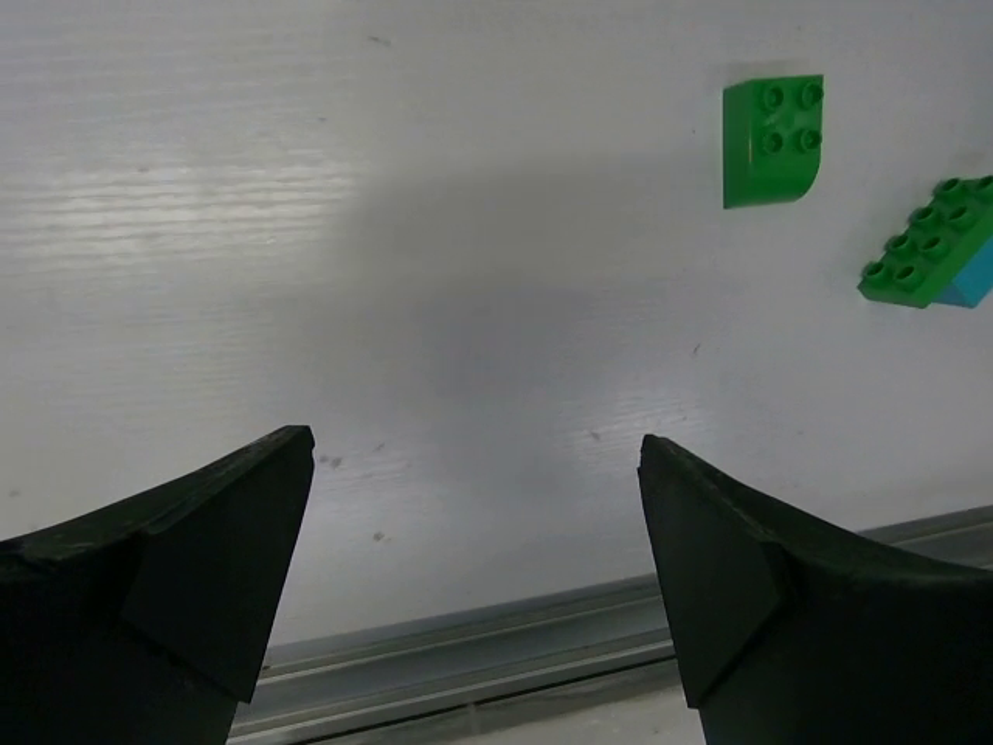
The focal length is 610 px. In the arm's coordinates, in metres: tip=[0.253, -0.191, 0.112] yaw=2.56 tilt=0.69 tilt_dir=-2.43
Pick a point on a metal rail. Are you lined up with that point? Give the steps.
Metal rail: pixel (467, 643)
Going straight down, the gripper lands at: (427, 364)
Gap right in the image: about 0.019 m
Gap up in the image: about -0.141 m
Image right, in the arm's axes = (cos(yaw), sin(yaw)) = (cos(2.56), sin(2.56)) = (-0.836, 0.549)
Image up, in the arm's axes = (-sin(yaw), cos(yaw)) = (-0.549, -0.836)
Move = gap right * image right + gap up * image up = 0.019 * (-0.836, 0.549) + (-0.141) * (-0.549, -0.836) = (0.062, 0.128) m
Target = tip + move = (0.253, -0.191) + (0.062, 0.128) = (0.315, -0.063) m
Distance to move = sqrt(0.062^2 + 0.128^2) = 0.142 m
Lined up (within 0.02 m)? 0.142 >= 0.02, so no
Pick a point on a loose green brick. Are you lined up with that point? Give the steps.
Loose green brick: pixel (771, 140)
Going straight down, the gripper lands at: (427, 364)
Gap right in the image: about 0.133 m
Gap up in the image: about 0.087 m
Image right, in the arm's axes = (cos(yaw), sin(yaw)) = (cos(2.56), sin(2.56)) = (-0.836, 0.549)
Image up, in the arm's axes = (-sin(yaw), cos(yaw)) = (-0.549, -0.836)
Move = gap right * image right + gap up * image up = 0.133 * (-0.836, 0.549) + 0.087 * (-0.549, -0.836) = (-0.159, 0.000) m
Target = tip + move = (0.253, -0.191) + (-0.159, 0.000) = (0.094, -0.191) m
Distance to move = sqrt((-0.159)^2 + 0.000^2) = 0.159 m
Lined up (within 0.02 m)? 0.159 >= 0.02, so no
